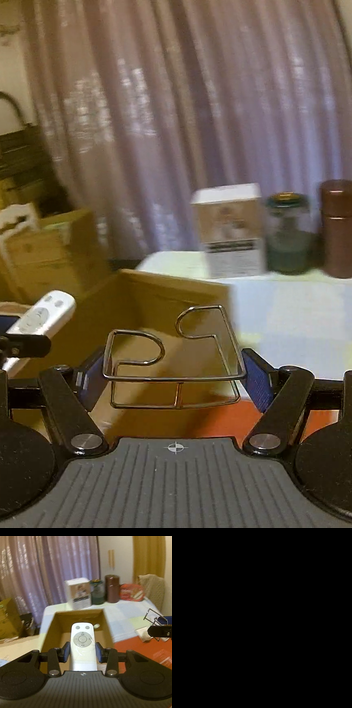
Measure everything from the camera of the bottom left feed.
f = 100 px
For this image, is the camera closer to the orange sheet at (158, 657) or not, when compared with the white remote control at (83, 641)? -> nope
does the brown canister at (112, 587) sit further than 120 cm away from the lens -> nope
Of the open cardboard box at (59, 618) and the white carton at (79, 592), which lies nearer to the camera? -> the open cardboard box
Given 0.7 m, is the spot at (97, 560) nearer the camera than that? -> nope
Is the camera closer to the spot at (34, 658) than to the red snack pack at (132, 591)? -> yep
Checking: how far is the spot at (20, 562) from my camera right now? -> 101 cm
